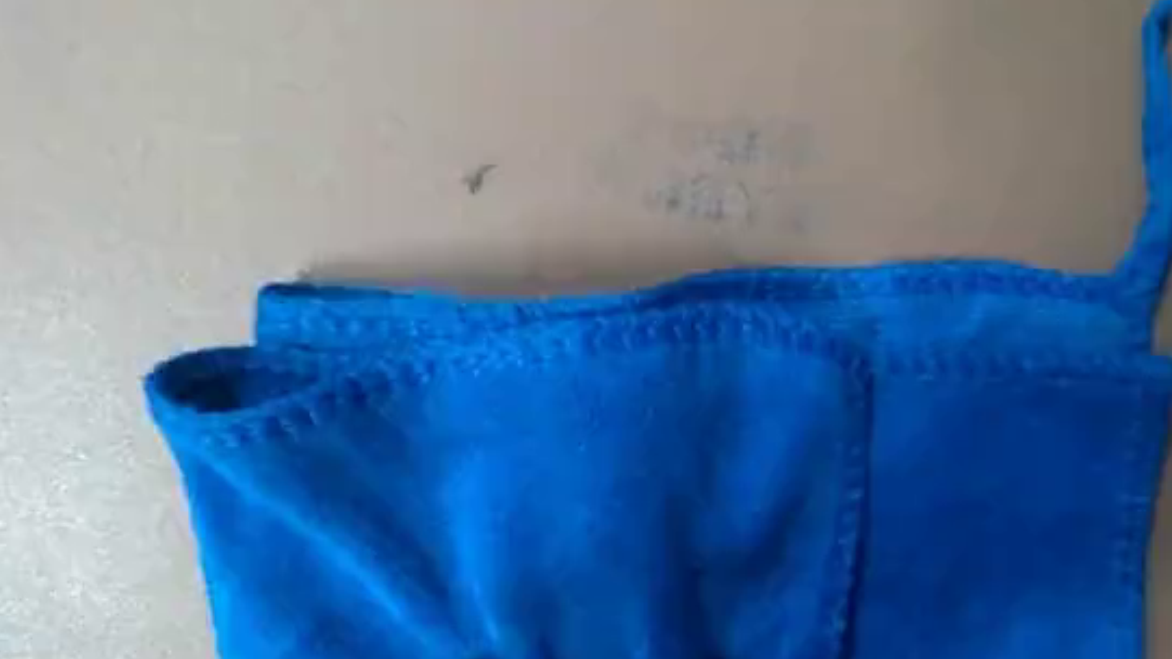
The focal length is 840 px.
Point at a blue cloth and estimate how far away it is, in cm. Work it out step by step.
Pixel: (861, 488)
Endpoints: (220, 658), (1164, 441)
Size in the image = √((1164 − 220)² + (658 − 441)²) = 969 px
Real size ≈ 16.9 cm
Depth = focal length × real size ÷ size in the image = 840 × 16.9 ÷ 969 = 14.7 cm
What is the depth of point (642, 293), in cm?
13.2
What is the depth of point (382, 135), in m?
0.138
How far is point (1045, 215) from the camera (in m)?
0.144
